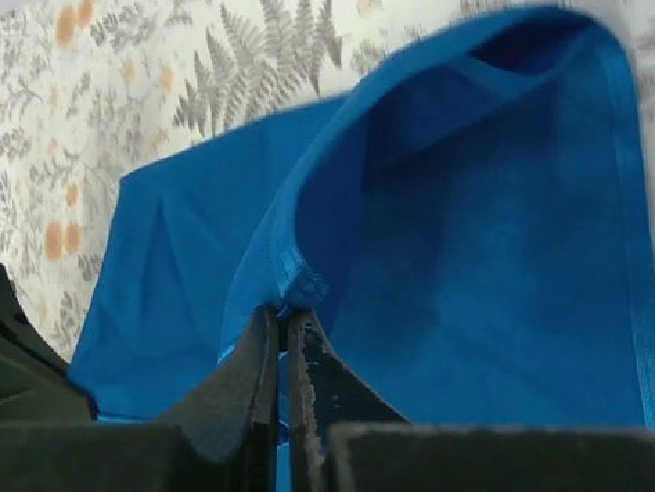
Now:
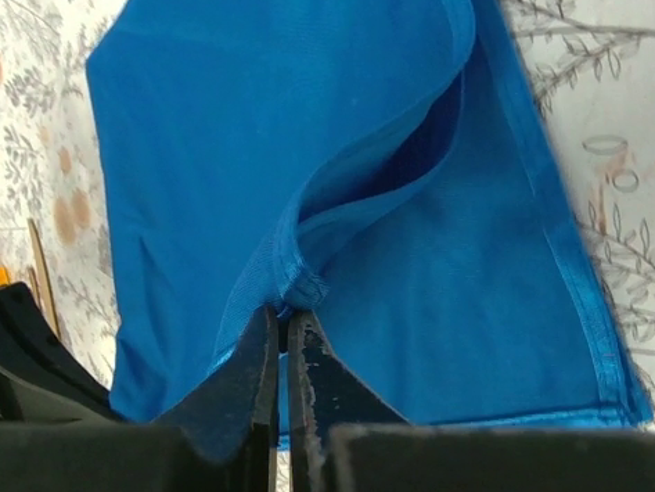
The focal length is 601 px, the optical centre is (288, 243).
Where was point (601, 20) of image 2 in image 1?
out of view
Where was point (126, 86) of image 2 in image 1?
hidden
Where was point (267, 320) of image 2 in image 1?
on the gripper
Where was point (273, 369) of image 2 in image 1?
on the gripper
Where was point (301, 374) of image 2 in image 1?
on the gripper
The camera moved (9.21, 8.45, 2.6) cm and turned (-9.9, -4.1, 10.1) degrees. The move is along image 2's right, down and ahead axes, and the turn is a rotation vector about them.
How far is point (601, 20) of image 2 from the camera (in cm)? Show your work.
In image 1: out of view, so can't triangulate
Estimated depth ≈ 15.7 cm
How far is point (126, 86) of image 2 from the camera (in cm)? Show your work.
In image 1: hidden, so can't triangulate
Estimated depth ≈ 32.2 cm
